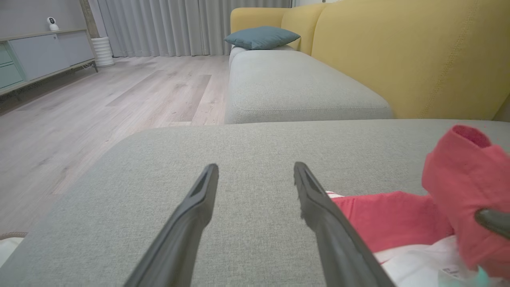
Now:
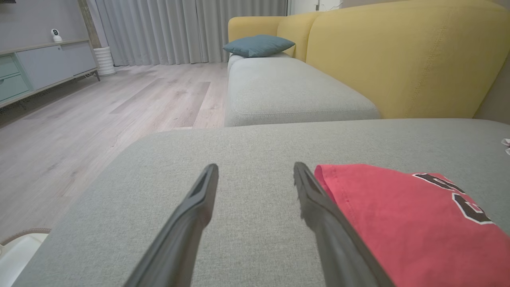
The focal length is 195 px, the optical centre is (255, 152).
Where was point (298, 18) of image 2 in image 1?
[303, 9]
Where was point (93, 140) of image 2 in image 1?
[87, 134]
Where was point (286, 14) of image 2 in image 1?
[290, 5]
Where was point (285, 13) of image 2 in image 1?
[290, 5]
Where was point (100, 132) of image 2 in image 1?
[95, 125]
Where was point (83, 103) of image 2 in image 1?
[79, 95]
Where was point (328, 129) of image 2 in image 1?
[341, 130]
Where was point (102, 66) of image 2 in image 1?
[101, 57]
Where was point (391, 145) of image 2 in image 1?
[417, 150]
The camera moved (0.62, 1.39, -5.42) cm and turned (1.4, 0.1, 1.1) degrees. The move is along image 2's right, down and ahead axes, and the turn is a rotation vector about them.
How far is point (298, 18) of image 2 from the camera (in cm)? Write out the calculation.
Same point in image 1: (303, 9)
Lens distortion: small
Corrected for the turn = (303, 9) rotated by (-1.4, -0.1, -1.1) degrees = (299, 15)
Disparity in y = 15 - 18 = -3 px, too small to triangulate
Depth ≈ 173.6 cm
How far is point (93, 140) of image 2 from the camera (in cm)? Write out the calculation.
Same point in image 1: (87, 134)
Lens distortion: too large to triangulate
Depth ≈ 118.0 cm
